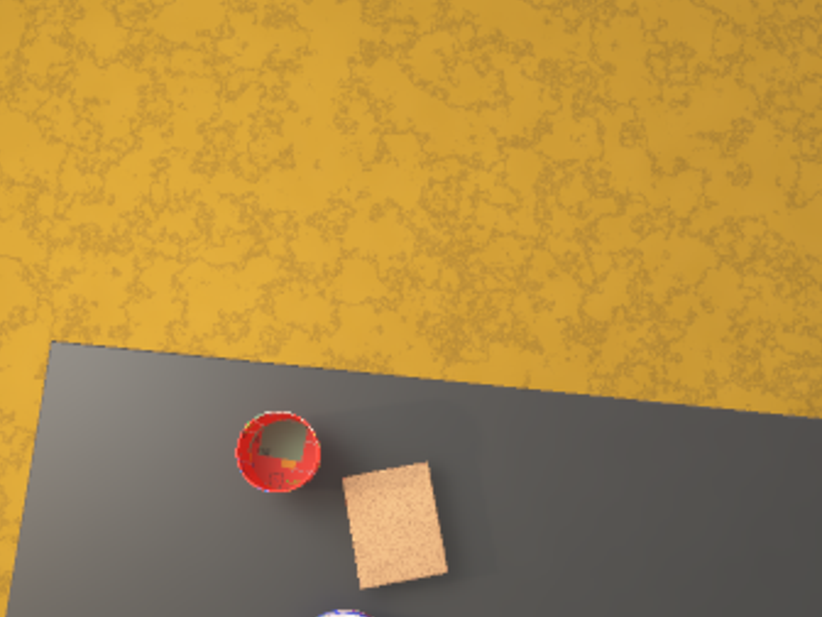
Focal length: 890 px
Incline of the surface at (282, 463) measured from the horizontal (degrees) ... 0
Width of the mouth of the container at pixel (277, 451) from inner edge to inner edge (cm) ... 6.1
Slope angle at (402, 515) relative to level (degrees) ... 0
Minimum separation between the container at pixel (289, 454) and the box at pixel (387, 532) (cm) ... 2.2
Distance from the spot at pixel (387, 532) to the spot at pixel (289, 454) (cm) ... 10.4
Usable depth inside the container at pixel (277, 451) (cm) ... 5.0
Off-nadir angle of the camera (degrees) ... 12
